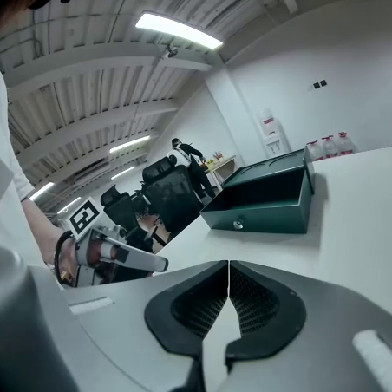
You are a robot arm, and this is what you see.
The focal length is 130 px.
Question: Which lies at a shorter distance from the camera: pixel 318,105 or pixel 129,115?
Answer: Pixel 318,105

Question: From the camera's point of view, is pixel 233,132 or pixel 146,290 farther away?
Answer: Pixel 233,132

Question: distance camera pixel 125,165
Answer: 5.89 m

Question: I want to know how far pixel 283,135 is from the camera.
Answer: 2.03 m

Question: So how far away from us is pixel 347,235 in this picture?
Answer: 0.10 m

